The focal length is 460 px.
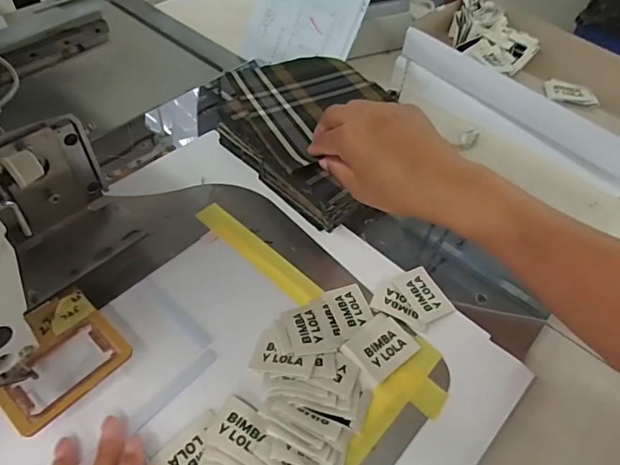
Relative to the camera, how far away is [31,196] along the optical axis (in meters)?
0.351

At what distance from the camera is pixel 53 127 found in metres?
0.340

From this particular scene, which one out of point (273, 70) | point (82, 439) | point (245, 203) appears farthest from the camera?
point (273, 70)

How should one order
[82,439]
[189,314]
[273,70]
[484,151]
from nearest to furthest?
[82,439], [189,314], [273,70], [484,151]

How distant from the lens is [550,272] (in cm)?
30.9

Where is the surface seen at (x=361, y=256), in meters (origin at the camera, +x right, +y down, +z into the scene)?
(0.046, 0.022, 0.415)

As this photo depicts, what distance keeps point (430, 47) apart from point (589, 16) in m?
1.767

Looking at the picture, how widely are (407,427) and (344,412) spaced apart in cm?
4.8

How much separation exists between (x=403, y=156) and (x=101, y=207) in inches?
10.29

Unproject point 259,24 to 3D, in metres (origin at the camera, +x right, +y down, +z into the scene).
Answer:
(-0.068, -0.279, 0.620)

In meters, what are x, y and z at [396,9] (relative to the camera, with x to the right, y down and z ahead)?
(0.121, -0.312, 0.648)

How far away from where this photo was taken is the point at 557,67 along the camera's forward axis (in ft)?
2.002

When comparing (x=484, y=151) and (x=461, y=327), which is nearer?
(x=461, y=327)

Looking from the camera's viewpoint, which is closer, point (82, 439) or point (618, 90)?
point (82, 439)

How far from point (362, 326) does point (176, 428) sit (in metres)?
0.153

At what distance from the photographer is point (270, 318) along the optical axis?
370 millimetres

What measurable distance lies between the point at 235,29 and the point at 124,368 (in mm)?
529

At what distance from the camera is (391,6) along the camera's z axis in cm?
64.5

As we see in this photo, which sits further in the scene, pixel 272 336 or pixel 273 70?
pixel 273 70

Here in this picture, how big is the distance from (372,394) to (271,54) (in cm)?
45.8

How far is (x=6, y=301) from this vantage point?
23.1 cm

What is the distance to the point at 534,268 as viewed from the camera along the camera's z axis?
0.314 meters

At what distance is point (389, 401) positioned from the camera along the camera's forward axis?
0.334 m
